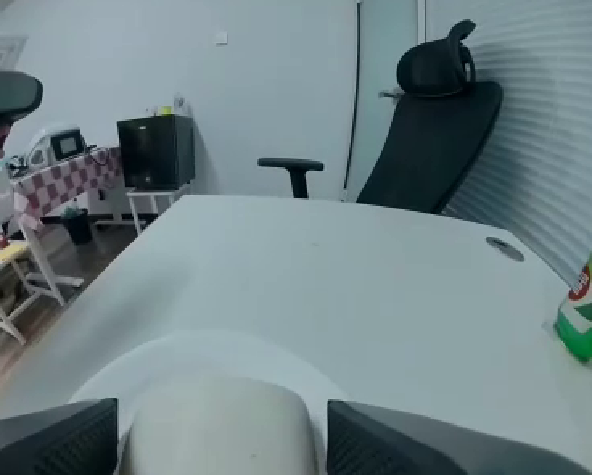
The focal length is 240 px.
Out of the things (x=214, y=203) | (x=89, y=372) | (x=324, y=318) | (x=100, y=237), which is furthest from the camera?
(x=100, y=237)

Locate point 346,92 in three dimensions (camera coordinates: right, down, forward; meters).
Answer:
(0.389, -1.007, 1.685)

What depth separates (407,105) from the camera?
754 millimetres

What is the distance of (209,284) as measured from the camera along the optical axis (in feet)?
0.612

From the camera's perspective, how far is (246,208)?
13.57 inches

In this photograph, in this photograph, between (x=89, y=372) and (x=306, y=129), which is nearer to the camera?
(x=89, y=372)

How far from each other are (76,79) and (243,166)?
5.486 feet

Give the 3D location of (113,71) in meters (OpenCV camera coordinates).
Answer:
(-1.307, -1.416, 1.439)

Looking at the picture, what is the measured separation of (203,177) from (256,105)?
2.294ft

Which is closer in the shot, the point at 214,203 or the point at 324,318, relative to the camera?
the point at 324,318

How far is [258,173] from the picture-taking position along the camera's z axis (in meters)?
1.928

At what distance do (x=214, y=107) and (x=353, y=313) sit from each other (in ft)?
6.297

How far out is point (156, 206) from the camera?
76.67 inches

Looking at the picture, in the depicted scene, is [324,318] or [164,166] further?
[164,166]

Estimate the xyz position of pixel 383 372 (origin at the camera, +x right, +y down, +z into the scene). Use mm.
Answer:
(57, 78, 135)

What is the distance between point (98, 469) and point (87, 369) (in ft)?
0.284

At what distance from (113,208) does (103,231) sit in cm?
24.0

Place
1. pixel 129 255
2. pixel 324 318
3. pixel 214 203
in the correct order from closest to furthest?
1. pixel 324 318
2. pixel 129 255
3. pixel 214 203

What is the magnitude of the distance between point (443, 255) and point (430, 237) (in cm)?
4.7

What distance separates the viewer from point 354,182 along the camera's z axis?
5.740 feet

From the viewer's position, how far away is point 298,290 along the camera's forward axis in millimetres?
195

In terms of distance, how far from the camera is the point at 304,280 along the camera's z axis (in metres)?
0.208

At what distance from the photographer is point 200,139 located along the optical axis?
177.1cm
